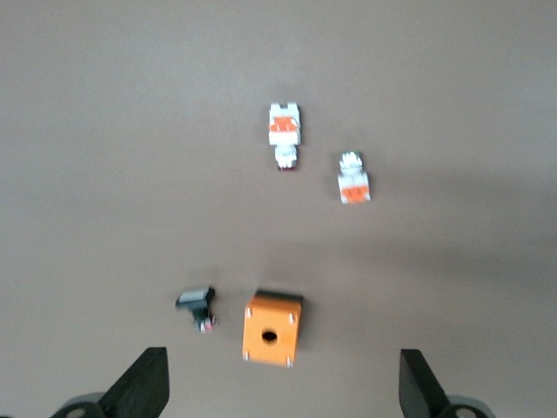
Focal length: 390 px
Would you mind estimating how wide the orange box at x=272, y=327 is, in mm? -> about 74 mm
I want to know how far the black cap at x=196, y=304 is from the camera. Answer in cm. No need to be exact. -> about 56 cm
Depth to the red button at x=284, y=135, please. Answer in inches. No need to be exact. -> about 20 in
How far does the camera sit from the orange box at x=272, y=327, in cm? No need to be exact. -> about 52 cm
